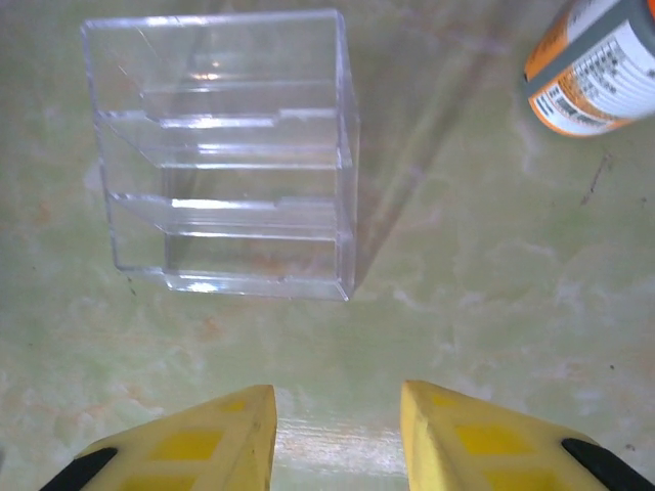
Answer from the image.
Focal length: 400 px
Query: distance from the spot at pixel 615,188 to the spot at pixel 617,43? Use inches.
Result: 3.6
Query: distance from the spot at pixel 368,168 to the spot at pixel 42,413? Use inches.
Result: 9.8
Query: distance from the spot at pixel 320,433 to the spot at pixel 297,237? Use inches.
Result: 4.3
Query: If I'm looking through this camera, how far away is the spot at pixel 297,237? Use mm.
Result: 212
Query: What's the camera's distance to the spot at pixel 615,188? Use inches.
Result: 7.4
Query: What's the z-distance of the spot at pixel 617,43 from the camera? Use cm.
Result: 11.8
